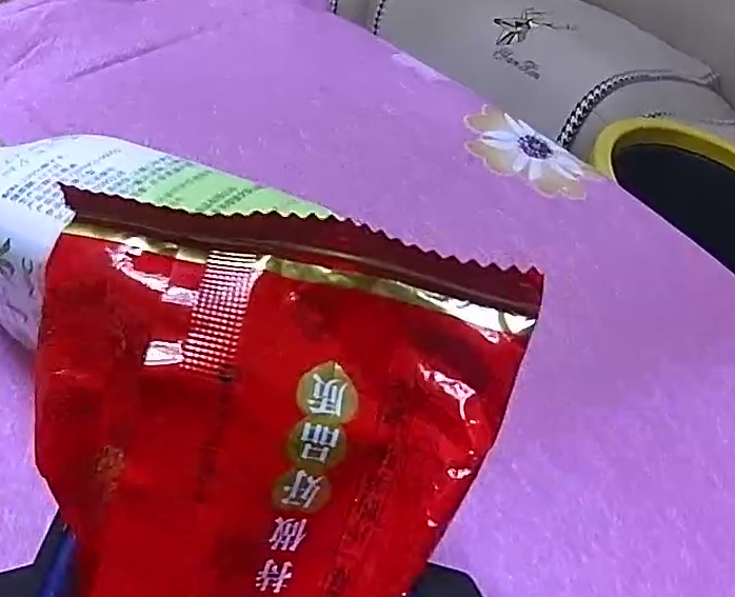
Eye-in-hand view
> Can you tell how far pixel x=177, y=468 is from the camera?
4 inches from the camera.
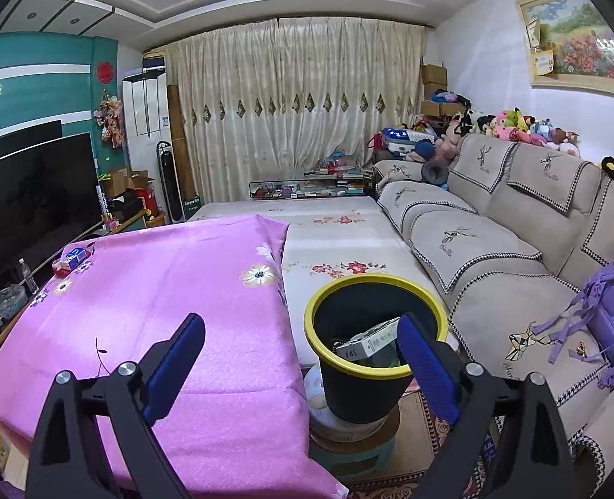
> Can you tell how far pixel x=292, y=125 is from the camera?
105 inches from the camera.
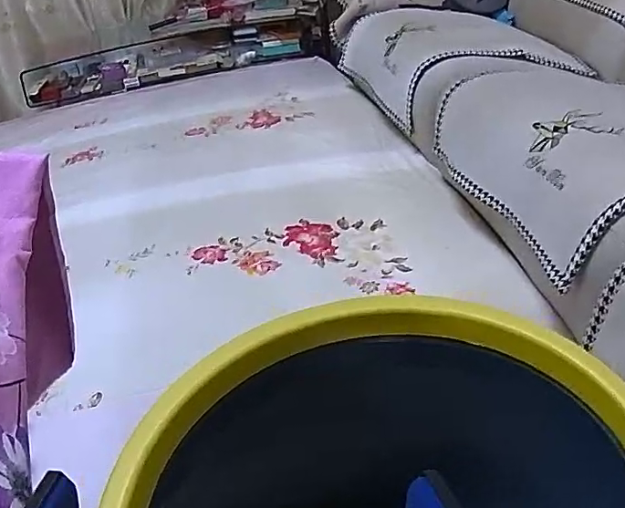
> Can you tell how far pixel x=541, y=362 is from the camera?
10 inches from the camera.
